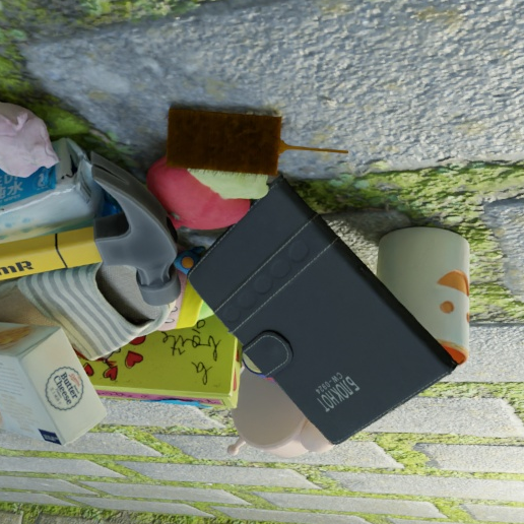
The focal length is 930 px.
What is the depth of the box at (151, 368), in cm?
103.0
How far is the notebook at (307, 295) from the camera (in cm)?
79.7
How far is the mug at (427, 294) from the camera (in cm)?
81.5
